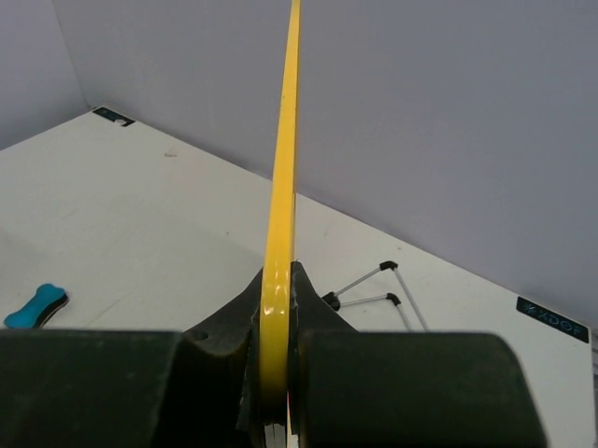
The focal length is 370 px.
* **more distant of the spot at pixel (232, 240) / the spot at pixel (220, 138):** The spot at pixel (220, 138).
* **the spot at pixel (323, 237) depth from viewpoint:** 656mm.
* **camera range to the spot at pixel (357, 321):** 541mm.
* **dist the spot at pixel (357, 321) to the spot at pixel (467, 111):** 333mm.
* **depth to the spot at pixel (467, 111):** 495mm.
